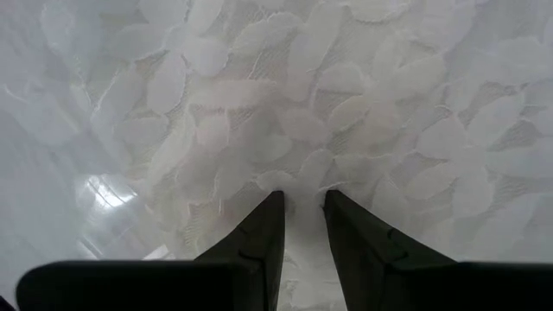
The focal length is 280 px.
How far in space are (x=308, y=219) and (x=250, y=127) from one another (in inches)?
1.67

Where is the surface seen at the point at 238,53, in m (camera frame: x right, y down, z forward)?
(-0.013, -0.035, 0.094)

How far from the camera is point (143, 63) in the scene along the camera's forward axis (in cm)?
10.0

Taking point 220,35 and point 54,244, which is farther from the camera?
point 54,244

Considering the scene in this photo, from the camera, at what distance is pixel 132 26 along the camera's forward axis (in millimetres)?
97

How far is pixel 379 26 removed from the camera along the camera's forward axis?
0.09 m

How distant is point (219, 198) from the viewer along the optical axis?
4.28 inches

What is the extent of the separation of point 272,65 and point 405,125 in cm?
5.0

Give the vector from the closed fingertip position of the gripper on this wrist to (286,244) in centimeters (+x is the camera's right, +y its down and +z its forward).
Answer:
(-0.7, 1.7, 0.4)

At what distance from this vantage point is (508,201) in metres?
0.10

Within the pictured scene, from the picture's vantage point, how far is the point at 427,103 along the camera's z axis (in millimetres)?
94

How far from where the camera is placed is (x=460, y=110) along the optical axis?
0.307ft

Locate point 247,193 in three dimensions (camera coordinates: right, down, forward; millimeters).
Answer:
(-12, 14, 108)

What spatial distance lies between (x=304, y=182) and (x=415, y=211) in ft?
0.14

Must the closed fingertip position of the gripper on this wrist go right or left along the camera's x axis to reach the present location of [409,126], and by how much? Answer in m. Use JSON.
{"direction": "right", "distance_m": 0.035}

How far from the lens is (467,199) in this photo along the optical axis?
0.10 m

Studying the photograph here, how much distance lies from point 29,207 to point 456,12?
0.19m

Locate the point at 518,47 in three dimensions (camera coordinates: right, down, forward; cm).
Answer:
(7.5, -3.4, 8.6)

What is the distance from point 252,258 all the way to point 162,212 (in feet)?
0.23

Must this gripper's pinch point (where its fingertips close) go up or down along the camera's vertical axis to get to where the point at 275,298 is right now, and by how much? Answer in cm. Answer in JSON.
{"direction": "down", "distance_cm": 2.3}

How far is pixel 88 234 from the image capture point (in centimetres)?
12.4

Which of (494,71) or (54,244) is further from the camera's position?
(54,244)

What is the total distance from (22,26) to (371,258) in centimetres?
13.9

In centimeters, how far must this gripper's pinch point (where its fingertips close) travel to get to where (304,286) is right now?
3.6
